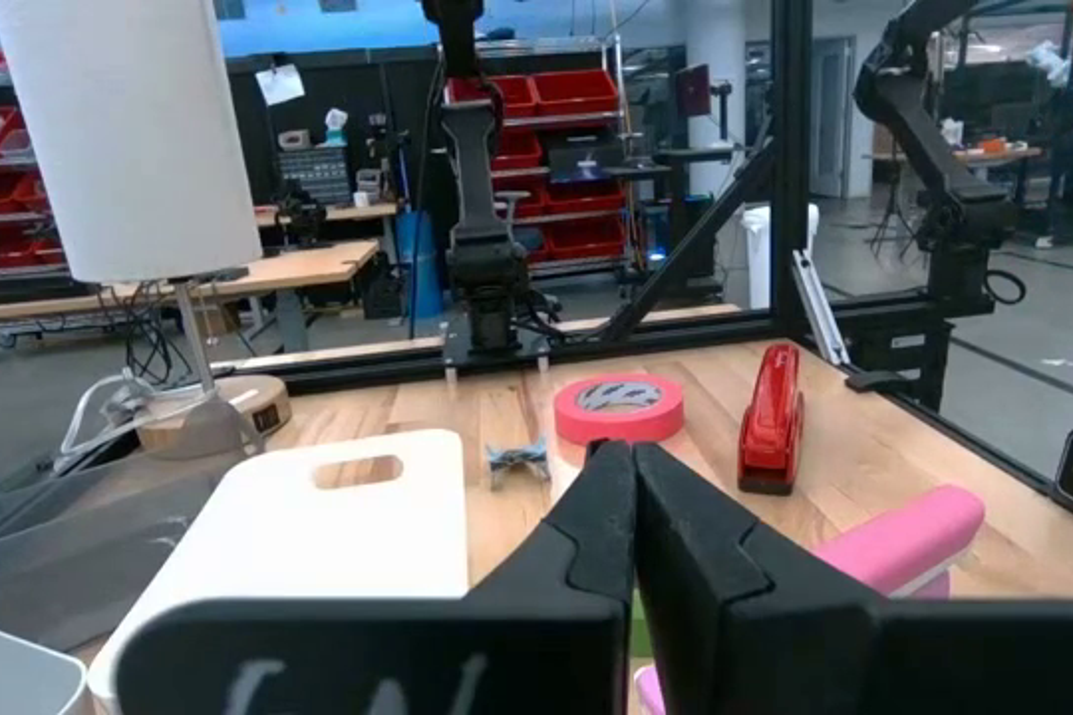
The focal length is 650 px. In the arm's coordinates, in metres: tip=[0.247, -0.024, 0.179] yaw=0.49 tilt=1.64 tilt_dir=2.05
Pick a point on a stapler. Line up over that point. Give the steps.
Stapler: at (775, 410)
Where the gripper would land: below the image
Offset right in the image ≈ 0.132 m
Offset up in the image ≈ 0.359 m
Image right, in the arm's axes = (cos(yaw), sin(yaw)) = (cos(0.49), sin(0.49)) = (0.882, 0.471)
Image up, in the arm's axes = (-sin(yaw), cos(yaw)) = (-0.471, 0.882)
Move = offset right × image right + offset up × image up = 0.132 × (0.882, 0.471) + 0.359 × (-0.471, 0.882) = (-0.053, 0.379) m
Goal = tip + move = (0.247, -0.024) + (-0.053, 0.379) = (0.194, 0.355) m
Distance to move = √((-0.053)² + 0.379²) = 0.383 m
Lined up to begin with (within 0.02 m)? 0.383 ≥ 0.02, so no
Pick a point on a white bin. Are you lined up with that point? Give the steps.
White bin: at (2, 676)
Where the gripper would land: below the image
Offset right in the image ≈ -0.248 m
Offset up in the image ≈ 0.109 m
Image right, in the arm's axes = (cos(yaw), sin(yaw)) = (cos(0.49), sin(0.49)) = (0.882, 0.471)
Image up, in the arm's axes = (-sin(yaw), cos(yaw)) = (-0.471, 0.882)
Move = offset right × image right + offset up × image up = -0.248 × (0.882, 0.471) + 0.109 × (-0.471, 0.882) = (-0.270, -0.021) m
Goal = tip + move = (0.247, -0.024) + (-0.270, -0.021) = (-0.023, -0.045) m
Distance to move = √((-0.270)² + (-0.021)²) = 0.271 m
Lined up (within 0.02 m)? 0.271 ≥ 0.02, so no
